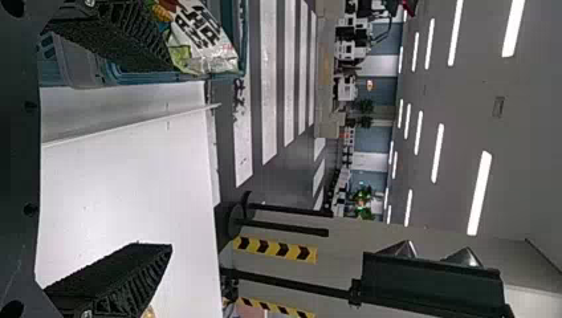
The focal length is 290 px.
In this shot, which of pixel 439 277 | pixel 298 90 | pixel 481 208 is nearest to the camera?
pixel 439 277

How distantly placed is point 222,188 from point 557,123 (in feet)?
9.572

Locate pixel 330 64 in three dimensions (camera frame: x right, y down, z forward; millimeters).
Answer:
(1272, -2405, 7374)

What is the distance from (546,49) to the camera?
2.676 meters

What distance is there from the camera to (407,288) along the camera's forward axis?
161.2cm

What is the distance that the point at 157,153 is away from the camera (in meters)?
0.530

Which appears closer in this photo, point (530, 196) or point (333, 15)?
point (530, 196)

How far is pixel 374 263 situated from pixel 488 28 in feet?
13.485

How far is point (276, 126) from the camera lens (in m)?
3.830

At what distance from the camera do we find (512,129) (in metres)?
3.135

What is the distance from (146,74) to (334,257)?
2.487m

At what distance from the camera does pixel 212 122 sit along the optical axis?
2210 millimetres

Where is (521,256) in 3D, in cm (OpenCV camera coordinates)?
(207.7, 85.4, 246.0)

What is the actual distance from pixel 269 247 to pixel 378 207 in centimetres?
1279.3

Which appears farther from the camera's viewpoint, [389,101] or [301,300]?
[389,101]

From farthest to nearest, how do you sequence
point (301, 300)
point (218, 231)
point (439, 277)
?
point (301, 300), point (218, 231), point (439, 277)

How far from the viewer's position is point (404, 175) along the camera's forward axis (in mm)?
9789

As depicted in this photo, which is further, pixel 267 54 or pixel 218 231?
pixel 267 54

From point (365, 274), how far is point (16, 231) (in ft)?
5.907

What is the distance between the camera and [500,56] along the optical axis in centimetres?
356.3

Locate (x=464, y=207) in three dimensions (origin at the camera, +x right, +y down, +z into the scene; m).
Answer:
(2.766, 0.750, 4.303)

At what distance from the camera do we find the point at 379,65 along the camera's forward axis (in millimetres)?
13852

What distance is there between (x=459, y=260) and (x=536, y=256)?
139.8 cm
